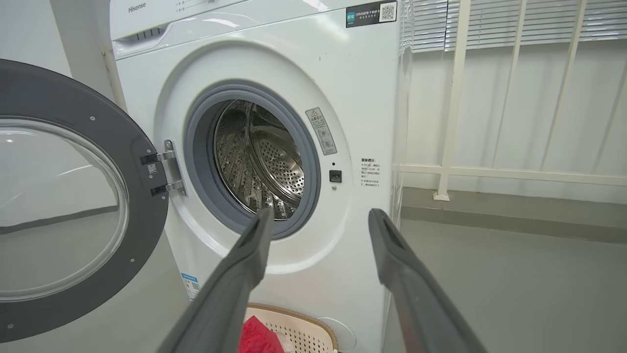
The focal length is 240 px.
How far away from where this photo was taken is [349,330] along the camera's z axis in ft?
1.792

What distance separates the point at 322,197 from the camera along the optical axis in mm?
465

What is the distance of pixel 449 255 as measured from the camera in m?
0.955

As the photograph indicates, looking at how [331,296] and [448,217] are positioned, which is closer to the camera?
[331,296]

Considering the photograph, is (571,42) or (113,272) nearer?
(113,272)

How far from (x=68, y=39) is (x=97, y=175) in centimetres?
164.9

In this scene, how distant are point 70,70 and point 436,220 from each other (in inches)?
89.76

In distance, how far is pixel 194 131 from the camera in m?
0.528

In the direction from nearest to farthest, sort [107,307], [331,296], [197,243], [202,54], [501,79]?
[202,54] < [331,296] < [197,243] < [107,307] < [501,79]

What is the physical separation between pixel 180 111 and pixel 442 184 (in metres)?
1.202

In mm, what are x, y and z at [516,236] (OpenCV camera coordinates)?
(909, 172, 1041)

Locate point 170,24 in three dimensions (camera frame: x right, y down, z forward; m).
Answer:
(-0.266, -0.325, 0.438)

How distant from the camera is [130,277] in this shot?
52.9 cm

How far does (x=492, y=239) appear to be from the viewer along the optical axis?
103.5cm

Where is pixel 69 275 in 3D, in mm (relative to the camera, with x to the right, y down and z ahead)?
(-466, 150, 444)

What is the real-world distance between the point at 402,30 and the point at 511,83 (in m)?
1.030

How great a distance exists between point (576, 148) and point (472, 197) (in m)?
0.475

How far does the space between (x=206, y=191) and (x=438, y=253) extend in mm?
895

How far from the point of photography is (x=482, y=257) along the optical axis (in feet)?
3.054

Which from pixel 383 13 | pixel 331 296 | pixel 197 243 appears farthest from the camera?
pixel 197 243

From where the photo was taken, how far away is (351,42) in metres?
0.333

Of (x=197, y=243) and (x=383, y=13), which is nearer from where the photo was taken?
(x=383, y=13)

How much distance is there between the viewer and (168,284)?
2.999ft
